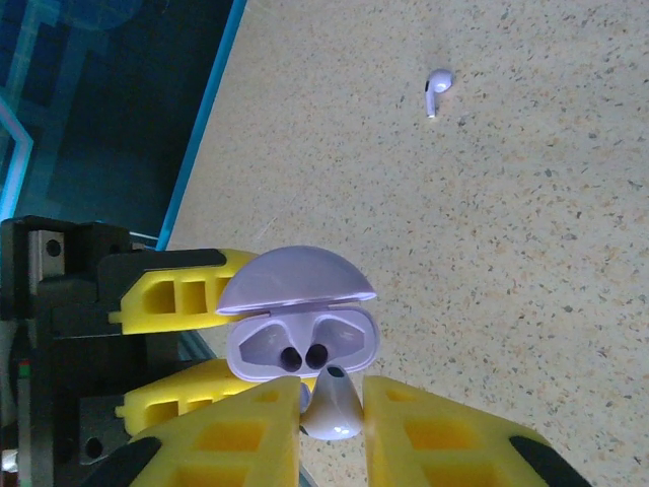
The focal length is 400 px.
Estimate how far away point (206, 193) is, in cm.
55.9
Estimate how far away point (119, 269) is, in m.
0.124
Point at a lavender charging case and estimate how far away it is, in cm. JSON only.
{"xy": [294, 288], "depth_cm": 11.0}
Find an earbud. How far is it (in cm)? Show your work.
Location: (440, 80)
Endpoints: (427, 107), (445, 70)
Apparent size = sqrt((445 - 427)^2 + (107 - 70)^2) = 41 px
Actual size: about 2.7 cm
Distance = focal length * actual size / apparent size = 400 * 2.7 / 41 = 26.3 cm
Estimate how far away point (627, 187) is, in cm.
18.8
